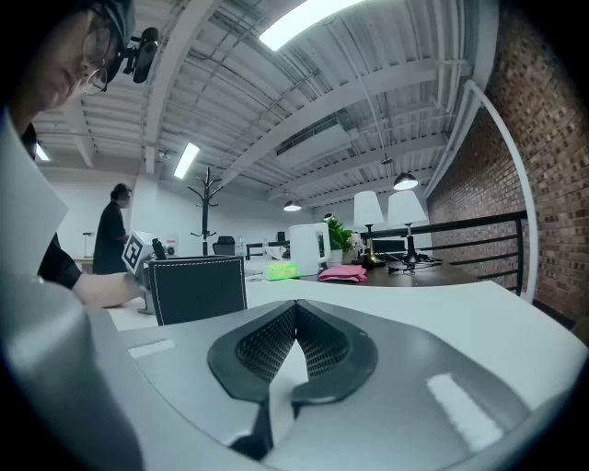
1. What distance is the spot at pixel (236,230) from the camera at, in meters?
3.93 m
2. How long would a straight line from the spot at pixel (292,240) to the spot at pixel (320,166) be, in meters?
3.63 m
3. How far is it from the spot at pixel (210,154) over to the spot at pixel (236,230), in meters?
2.17 m
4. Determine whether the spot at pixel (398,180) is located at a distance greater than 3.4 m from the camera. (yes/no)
no
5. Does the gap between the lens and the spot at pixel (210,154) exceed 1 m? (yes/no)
yes
